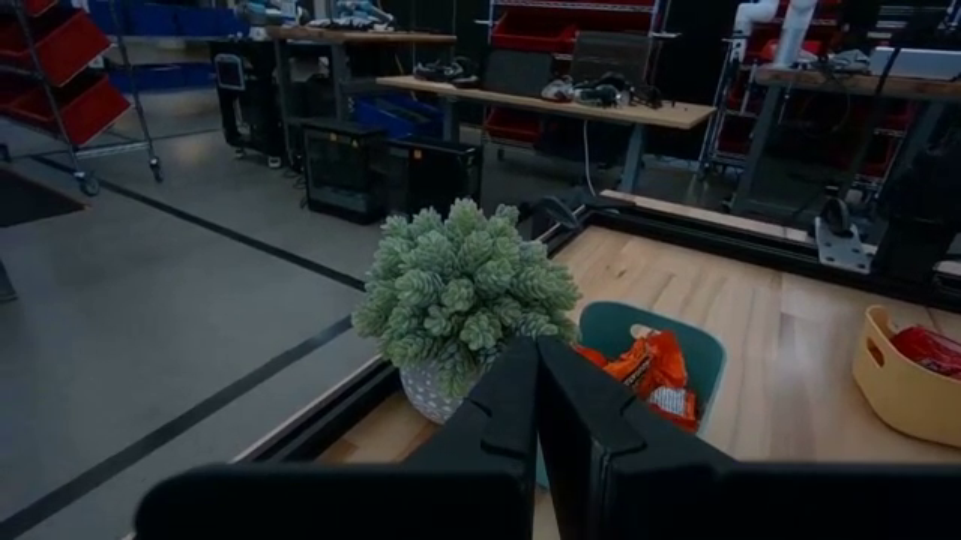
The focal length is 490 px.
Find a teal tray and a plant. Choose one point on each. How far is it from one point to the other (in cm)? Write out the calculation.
Teal tray: at (608, 317), depth: about 38.1 cm
Plant: at (469, 290), depth: about 27.2 cm
Offset across the image: about 10.9 cm
Depth offset = 38.1 - 27.2 = 10.9 cm
Distance = sqrt(offset across the image^2 + depth offset^2) = sqrt(10.9^2 + 10.9^2) = 15.4 cm
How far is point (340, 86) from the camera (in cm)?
324.7
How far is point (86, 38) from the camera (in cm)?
288.2
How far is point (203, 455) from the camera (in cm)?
131.4
